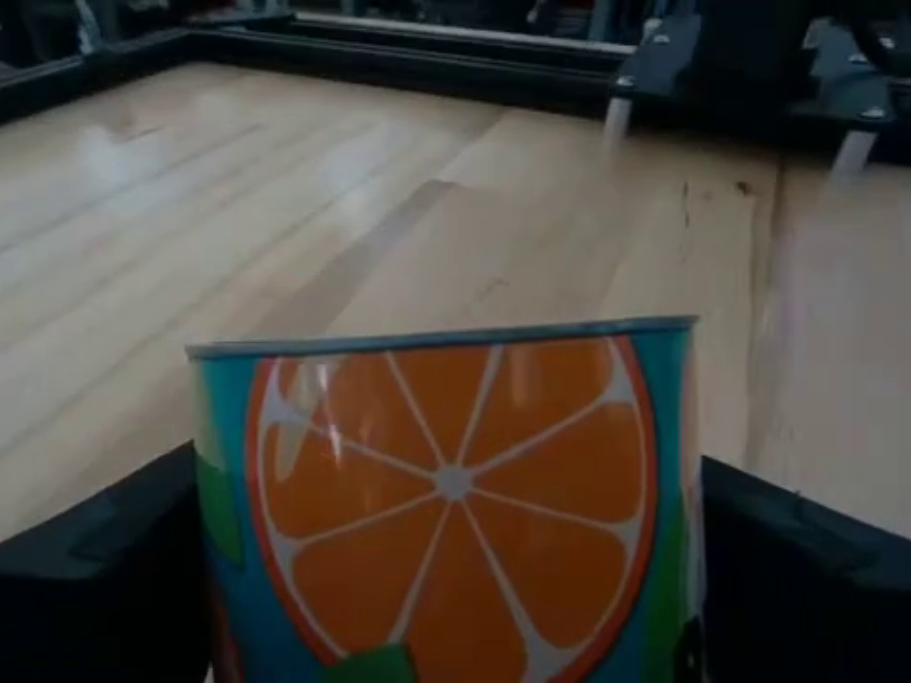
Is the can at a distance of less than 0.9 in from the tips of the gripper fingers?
no
